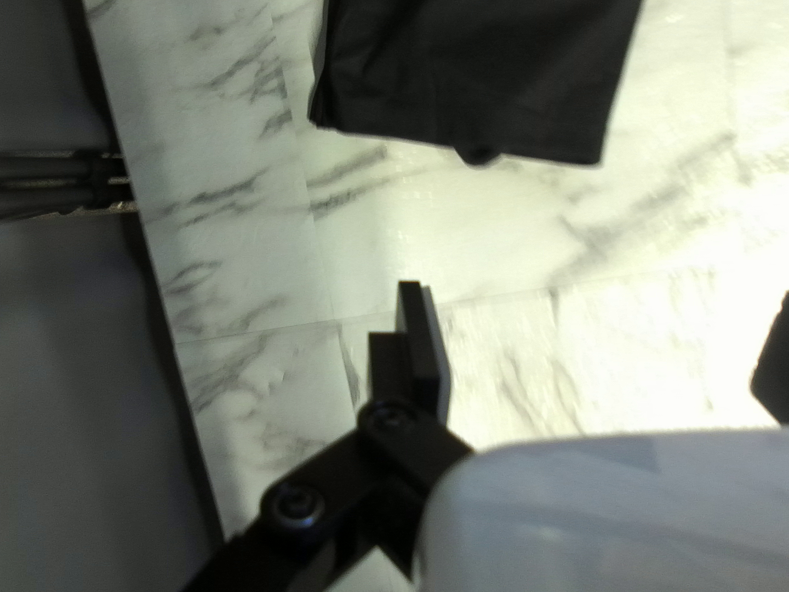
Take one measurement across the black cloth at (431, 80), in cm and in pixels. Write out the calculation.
Actual size ≈ 21.4 cm
Endpoints: (318, 80), (617, 82)
Size in pixels = √((617 − 318)² + (82 − 80)²) = 299 px
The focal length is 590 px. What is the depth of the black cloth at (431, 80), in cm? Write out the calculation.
Depth = focal length × actual size / size in pixels = 590 × 21.4 / 299 = 42.2 cm
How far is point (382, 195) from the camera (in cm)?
47.0
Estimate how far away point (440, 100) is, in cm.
42.1
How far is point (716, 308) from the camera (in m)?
0.434
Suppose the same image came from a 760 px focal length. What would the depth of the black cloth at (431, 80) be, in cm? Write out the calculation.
Depth = focal length × actual size / size in pixels = 760 × 21.4 / 299 = 54.4 cm
